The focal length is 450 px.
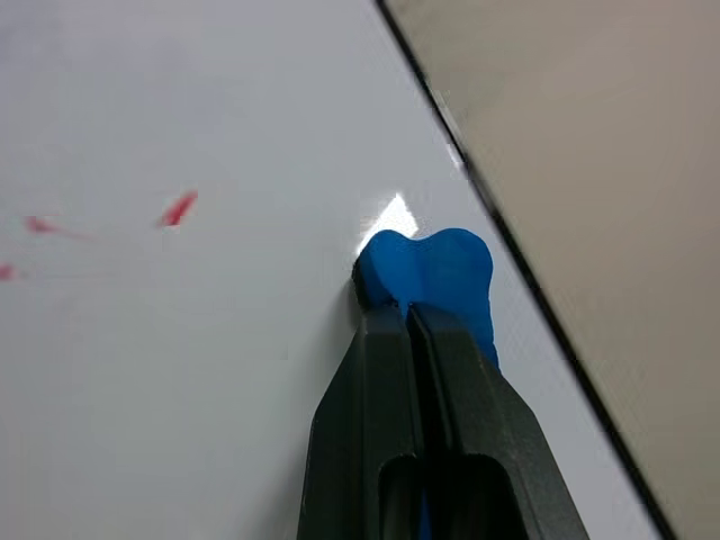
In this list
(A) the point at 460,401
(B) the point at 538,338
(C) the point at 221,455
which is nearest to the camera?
(A) the point at 460,401

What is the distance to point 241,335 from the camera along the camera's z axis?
103 mm

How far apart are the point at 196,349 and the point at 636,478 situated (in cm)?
11.2

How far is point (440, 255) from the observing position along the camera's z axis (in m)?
0.112

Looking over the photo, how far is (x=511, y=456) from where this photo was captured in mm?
58

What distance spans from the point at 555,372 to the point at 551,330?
0.039 ft

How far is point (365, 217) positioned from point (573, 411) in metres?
0.074

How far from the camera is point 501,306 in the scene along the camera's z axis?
4.78 inches

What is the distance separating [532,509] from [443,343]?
2.7cm

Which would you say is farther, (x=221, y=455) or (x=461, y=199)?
(x=461, y=199)

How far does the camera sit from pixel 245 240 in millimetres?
113

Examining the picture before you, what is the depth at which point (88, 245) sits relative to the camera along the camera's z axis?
10.5cm

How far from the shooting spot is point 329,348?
0.108 metres

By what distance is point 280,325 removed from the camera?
0.107 metres

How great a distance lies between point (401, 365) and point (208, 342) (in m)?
0.051

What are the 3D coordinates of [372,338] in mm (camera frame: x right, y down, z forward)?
(3, 11, 74)

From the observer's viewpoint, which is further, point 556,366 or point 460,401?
point 556,366

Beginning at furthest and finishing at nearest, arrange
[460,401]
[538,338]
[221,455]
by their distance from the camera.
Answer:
1. [538,338]
2. [221,455]
3. [460,401]

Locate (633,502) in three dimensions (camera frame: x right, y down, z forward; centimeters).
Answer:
(6.7, 5.6, 10.6)

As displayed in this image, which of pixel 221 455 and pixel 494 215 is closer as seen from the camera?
pixel 221 455

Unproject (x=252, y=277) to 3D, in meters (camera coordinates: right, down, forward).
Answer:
(-0.025, 0.002, 0.110)

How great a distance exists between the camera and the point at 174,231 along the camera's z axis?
11.0 centimetres
